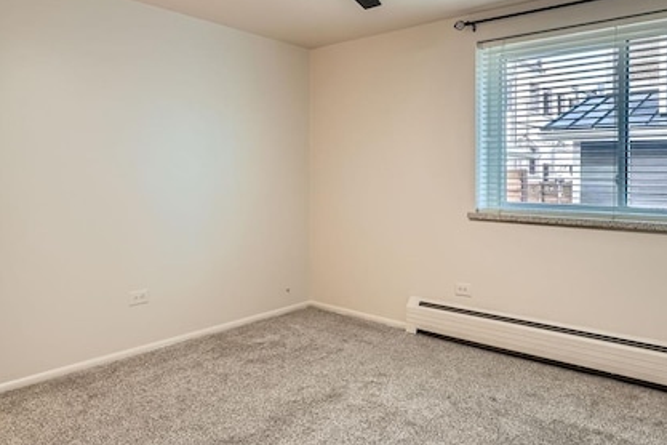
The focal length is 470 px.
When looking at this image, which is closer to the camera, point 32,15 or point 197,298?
point 32,15

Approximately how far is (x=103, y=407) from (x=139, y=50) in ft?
7.47

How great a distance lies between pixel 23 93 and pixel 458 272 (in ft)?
10.1

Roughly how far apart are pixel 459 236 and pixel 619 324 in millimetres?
1220

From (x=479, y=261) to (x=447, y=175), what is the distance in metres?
0.71

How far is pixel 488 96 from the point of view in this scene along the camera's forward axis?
10.9 ft

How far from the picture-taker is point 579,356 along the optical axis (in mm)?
2859

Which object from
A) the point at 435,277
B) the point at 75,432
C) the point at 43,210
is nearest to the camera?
the point at 75,432

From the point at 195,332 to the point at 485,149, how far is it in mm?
2636

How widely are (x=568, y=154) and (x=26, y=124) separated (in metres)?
3.41

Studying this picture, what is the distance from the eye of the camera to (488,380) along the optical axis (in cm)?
284

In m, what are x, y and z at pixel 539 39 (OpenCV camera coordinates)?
(1.43, -1.26, 2.96)

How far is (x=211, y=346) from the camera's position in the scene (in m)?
3.65

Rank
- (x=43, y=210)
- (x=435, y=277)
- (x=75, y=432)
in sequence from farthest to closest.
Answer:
(x=435, y=277) → (x=43, y=210) → (x=75, y=432)

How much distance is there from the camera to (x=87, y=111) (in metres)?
3.21

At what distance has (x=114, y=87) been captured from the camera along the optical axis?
3302mm

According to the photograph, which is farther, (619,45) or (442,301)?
(442,301)

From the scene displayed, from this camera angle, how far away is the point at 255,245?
4.22 meters

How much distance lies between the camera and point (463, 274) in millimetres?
3522

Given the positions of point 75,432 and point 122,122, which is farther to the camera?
point 122,122

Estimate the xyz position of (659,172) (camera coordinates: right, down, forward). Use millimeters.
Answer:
(1979, -300, 2575)

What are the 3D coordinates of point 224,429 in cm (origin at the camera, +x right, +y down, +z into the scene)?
(-50, 99, 247)

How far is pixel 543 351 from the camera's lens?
3019 millimetres
